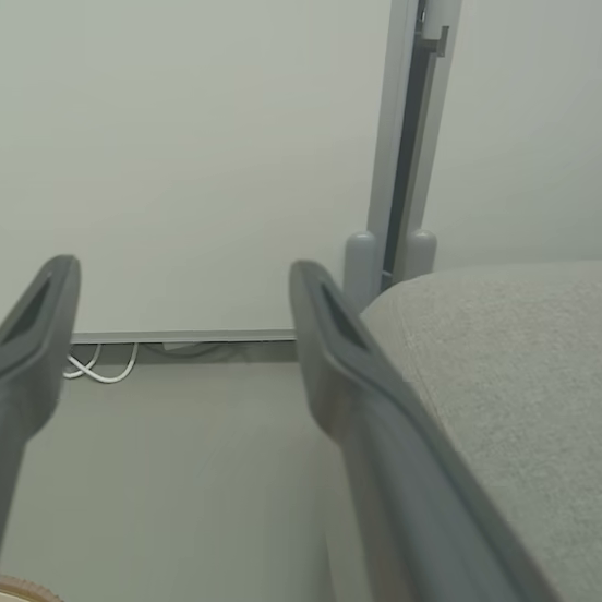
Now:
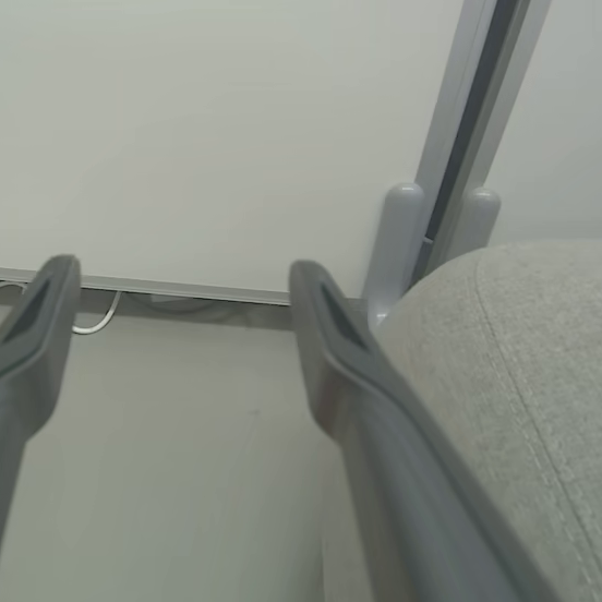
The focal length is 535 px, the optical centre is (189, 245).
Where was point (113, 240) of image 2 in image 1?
[129, 301]
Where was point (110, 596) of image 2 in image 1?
[161, 587]
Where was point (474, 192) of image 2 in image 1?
[414, 234]
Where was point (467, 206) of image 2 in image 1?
[410, 246]
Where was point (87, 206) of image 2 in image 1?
[106, 275]
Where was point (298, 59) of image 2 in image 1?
[263, 148]
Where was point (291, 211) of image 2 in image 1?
[272, 263]
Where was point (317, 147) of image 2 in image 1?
[286, 211]
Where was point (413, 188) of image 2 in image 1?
[367, 235]
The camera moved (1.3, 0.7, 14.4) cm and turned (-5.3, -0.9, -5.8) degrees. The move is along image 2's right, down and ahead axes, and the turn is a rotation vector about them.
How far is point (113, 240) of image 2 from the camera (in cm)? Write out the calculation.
Same point in image 1: (129, 301)
Lens distortion: small
Corrected for the turn = (129, 301) rotated by (5.3, 0.9, 5.8) degrees = (135, 245)
Shift in x = 135 − 113 = 22 px
Pixels from centre = 135 − 189 = -54 px
Depth = (focal length × move right − pixels from centre × move ahead) ÷ shift = (535 × 1.3 − (-54) × 14.4) ÷ 22 = (695.5 − (-777.6)) ÷ 22 = 1473.1 ÷ 22 = 67.0 cm
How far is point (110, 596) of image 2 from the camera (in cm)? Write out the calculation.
Same point in image 1: (161, 587)
Lens distortion: too large to triangulate
Depth by eye ≈ 45.1 cm
